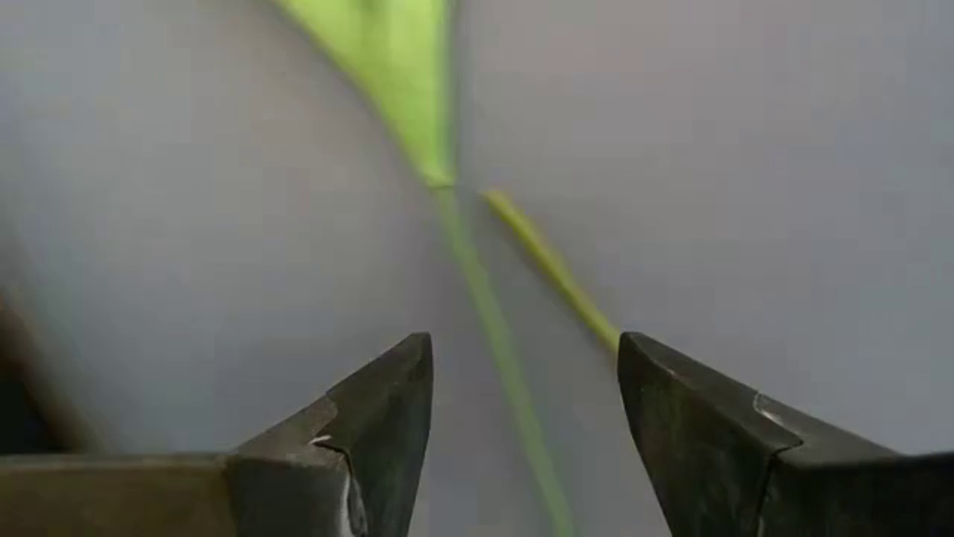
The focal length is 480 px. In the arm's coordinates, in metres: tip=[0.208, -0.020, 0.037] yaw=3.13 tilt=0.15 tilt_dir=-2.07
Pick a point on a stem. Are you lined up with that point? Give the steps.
Stem: pixel (485, 322)
Going straight down, the gripper lands at: (503, 302)
Error right in the image ≈ -0.006 m
Error up in the image ≈ -0.007 m
Image right, in the arm's axes = (cos(yaw), sin(yaw)) = (cos(3.13), sin(3.13)) = (-1.000, 0.012)
Image up, in the arm's axes = (-sin(yaw), cos(yaw)) = (-0.012, -1.000)
Move = error right × image right + error up × image up = -0.006 × (-1.000, 0.012) + (-0.007) × (-0.012, -1.000) = (0.006, 0.007) m
New position = tip + move = (0.208, -0.020) + (0.006, 0.007) = (0.214, -0.013) m
Distance to move = √(0.006² + 0.007²) = 0.009 m
Lined up (within 0.02 m)? 0.009 < 0.02, so yes
